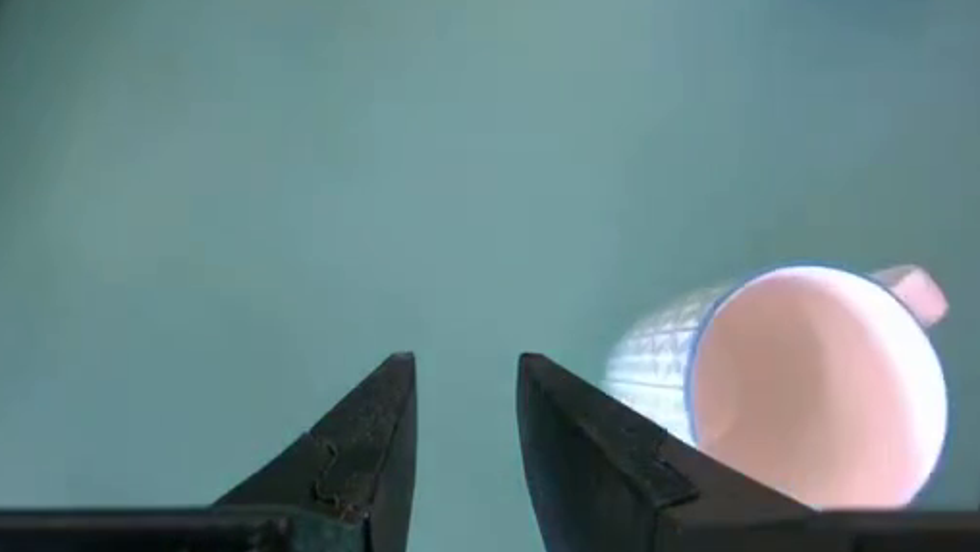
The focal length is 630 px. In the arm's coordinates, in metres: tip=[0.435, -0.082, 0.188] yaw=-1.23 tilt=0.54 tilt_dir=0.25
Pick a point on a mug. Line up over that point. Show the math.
Mug: at (791, 390)
Spot straight below the gripper: (414, 388)
Error right in the image ≈ 0.158 m
Error up in the image ≈ -0.002 m
Image right, in the arm's axes = (cos(yaw), sin(yaw)) = (cos(-1.23), sin(-1.23)) = (0.334, -0.942)
Image up, in the arm's axes = (-sin(yaw), cos(yaw)) = (0.942, 0.334)
Move = error right × image right + error up × image up = 0.158 × (0.334, -0.942) + (-0.002) × (0.942, 0.334) = (0.051, -0.150) m
Target = tip + move = (0.435, -0.082) + (0.051, -0.150) = (0.486, -0.232) m
Distance to move = √(0.051² + (-0.150)²) = 0.158 m
Lined up before moving (within 0.02 m)? 0.158 ≥ 0.02, so no
